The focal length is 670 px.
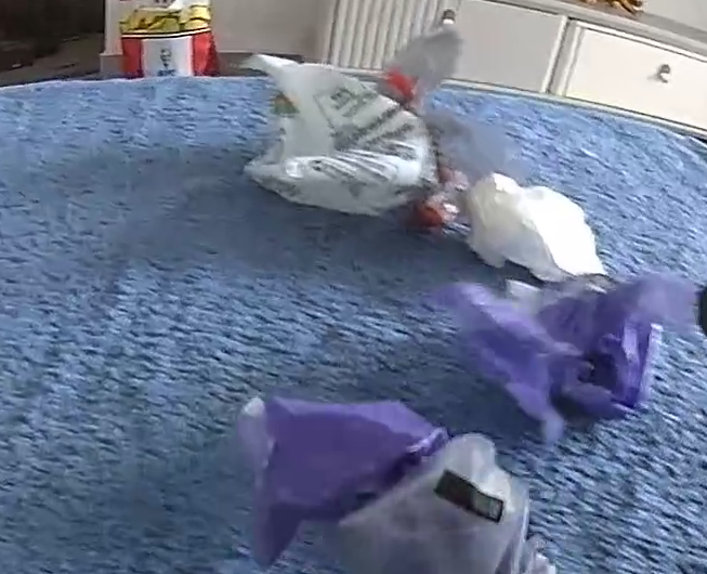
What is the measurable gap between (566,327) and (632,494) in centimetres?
5.5

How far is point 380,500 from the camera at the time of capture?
0.308ft

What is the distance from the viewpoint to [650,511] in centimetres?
17.7

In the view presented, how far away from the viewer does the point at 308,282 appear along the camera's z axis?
0.26m

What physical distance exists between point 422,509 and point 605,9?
186.7 cm

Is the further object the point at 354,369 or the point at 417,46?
the point at 417,46

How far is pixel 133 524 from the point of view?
0.16 metres

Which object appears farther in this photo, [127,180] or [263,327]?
[127,180]

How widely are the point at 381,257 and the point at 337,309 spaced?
41 mm

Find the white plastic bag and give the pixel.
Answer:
(342, 148)

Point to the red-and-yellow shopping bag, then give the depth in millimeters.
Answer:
(166,31), 1583 millimeters

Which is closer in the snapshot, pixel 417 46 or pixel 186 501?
pixel 186 501

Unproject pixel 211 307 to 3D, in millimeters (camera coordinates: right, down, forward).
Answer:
(-51, 6, 238)

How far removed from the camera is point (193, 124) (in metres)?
0.37

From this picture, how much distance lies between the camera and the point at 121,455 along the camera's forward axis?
17.8cm

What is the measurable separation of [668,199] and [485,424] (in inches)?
9.50

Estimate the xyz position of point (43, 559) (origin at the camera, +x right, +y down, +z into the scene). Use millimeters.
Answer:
(-82, 65, 148)

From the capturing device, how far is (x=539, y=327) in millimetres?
196

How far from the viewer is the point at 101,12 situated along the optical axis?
7.277ft
